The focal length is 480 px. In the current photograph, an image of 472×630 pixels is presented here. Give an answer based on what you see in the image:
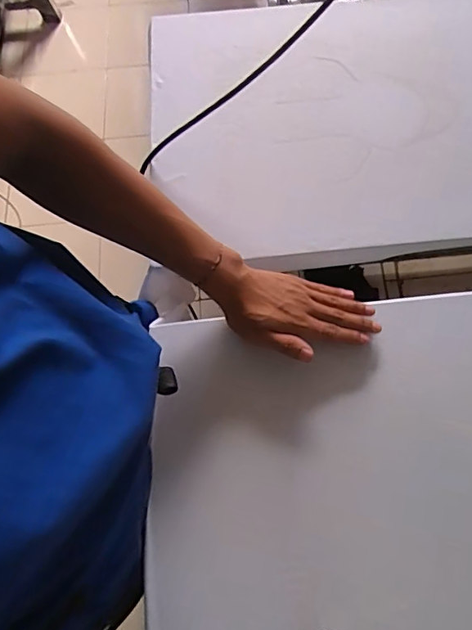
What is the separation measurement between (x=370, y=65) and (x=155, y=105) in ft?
1.023

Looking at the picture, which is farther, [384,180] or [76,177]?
[384,180]

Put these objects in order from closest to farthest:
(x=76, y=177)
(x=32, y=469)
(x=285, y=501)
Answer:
(x=32, y=469) < (x=76, y=177) < (x=285, y=501)

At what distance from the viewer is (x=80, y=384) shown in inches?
14.54

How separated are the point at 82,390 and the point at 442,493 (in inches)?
14.19

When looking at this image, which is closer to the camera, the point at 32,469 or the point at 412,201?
the point at 32,469

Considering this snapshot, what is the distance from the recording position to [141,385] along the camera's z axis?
398 millimetres

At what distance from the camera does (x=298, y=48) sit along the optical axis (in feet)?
2.154

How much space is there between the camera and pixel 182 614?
497 mm

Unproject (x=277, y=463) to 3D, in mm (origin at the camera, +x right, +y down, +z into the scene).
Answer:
(50, 152, 523)

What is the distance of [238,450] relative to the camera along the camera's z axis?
53.7 centimetres

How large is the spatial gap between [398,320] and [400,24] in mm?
451

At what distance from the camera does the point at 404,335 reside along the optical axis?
1.719 ft

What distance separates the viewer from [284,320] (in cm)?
50.5

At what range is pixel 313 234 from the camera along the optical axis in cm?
58.4

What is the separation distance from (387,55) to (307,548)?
631mm

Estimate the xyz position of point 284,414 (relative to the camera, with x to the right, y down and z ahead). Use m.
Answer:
(0.058, 0.104, 0.533)

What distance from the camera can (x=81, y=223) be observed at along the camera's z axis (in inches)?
18.78

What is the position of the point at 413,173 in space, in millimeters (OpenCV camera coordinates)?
(232, -186, 581)

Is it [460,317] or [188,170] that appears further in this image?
[188,170]

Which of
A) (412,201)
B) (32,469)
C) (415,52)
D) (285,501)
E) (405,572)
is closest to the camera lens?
(32,469)

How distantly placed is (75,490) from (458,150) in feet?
1.859

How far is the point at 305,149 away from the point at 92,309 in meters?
0.366
